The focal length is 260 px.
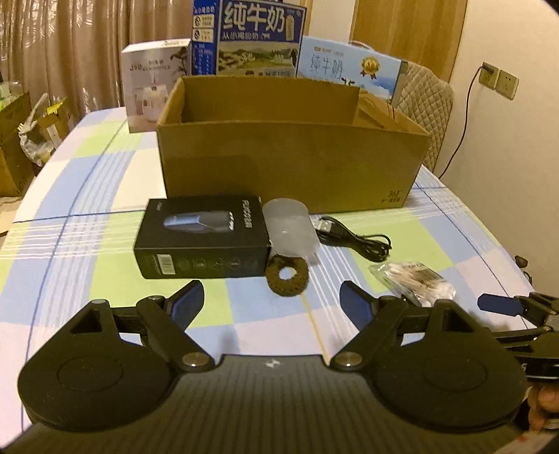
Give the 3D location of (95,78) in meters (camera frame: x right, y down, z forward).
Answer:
(-1.024, -0.824, 1.074)

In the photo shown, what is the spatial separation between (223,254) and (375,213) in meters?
0.229

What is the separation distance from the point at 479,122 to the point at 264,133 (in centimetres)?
91.7

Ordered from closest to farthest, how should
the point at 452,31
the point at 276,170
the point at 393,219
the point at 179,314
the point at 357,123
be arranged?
the point at 179,314
the point at 276,170
the point at 393,219
the point at 357,123
the point at 452,31

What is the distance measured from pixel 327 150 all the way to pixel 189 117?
259mm

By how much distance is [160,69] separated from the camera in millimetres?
390

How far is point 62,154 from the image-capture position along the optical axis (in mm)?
390

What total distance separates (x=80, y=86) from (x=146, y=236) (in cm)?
152.3

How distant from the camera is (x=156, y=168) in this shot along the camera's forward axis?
0.379 meters

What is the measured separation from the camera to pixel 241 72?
1.422ft

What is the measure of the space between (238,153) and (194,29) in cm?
34.3

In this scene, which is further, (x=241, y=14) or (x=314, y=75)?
(x=314, y=75)

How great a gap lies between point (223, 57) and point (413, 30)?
0.684 metres

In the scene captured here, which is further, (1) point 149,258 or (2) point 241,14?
(2) point 241,14

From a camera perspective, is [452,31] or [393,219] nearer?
[393,219]

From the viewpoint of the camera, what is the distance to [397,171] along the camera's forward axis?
0.309 metres

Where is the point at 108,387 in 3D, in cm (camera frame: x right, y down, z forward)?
(-3.8, 3.9, 4.2)

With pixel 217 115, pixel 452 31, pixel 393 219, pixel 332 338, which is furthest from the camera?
pixel 452 31

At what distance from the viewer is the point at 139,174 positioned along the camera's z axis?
36.5 cm

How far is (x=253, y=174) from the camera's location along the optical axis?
0.890ft

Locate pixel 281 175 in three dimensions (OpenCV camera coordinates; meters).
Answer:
(0.009, -0.050, 0.280)

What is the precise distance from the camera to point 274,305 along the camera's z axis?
9.15 inches

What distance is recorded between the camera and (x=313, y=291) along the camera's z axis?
0.248m
